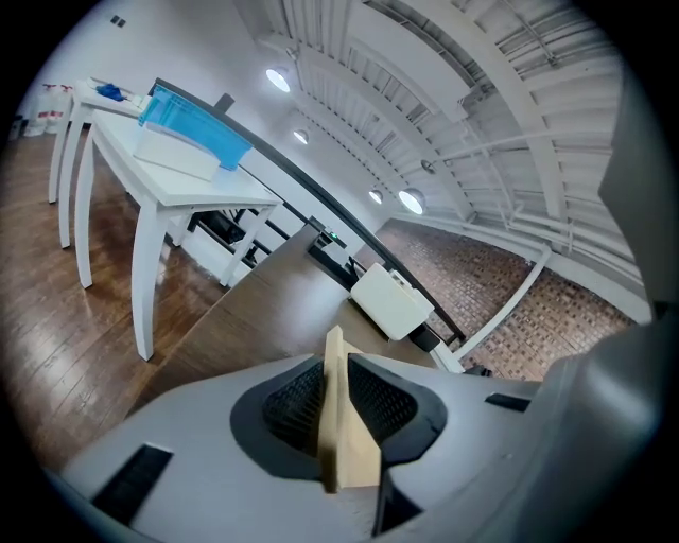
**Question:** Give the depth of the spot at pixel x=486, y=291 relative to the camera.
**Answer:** 1.83 metres

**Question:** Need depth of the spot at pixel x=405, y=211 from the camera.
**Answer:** 5.65 metres

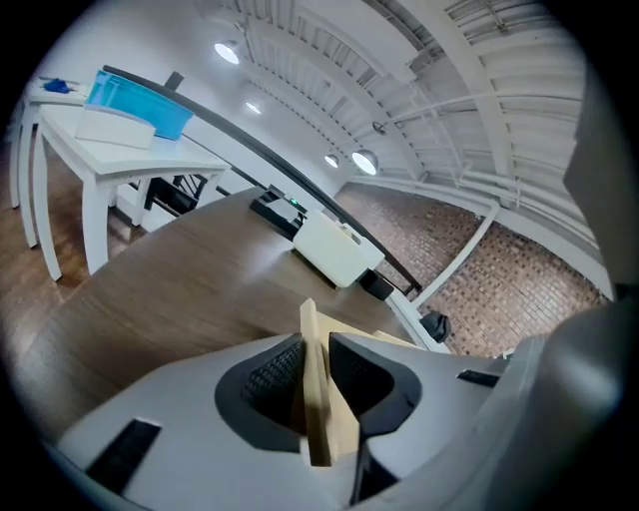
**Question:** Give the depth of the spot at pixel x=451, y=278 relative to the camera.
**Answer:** 1.63 metres

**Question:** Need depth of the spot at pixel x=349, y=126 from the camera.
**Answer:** 3.44 metres

